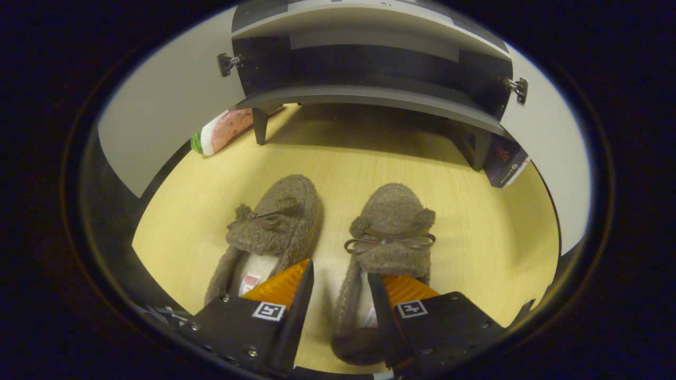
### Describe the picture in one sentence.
A wide-angle view shows a two-fingered gripper over a pair of fuzzy brown slippers with bows, in front of a dark raised unit on a pale wood-grain surface.

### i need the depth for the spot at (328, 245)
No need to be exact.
Roughly 196 mm

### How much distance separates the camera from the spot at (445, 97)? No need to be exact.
Roughly 228 mm

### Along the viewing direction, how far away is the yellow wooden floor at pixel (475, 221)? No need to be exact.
Roughly 204 mm

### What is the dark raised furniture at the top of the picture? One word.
Rack

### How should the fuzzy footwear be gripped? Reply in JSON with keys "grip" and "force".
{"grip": "pinch the edge of the opening", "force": "gentle"}

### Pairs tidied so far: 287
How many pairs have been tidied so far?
287 pairs

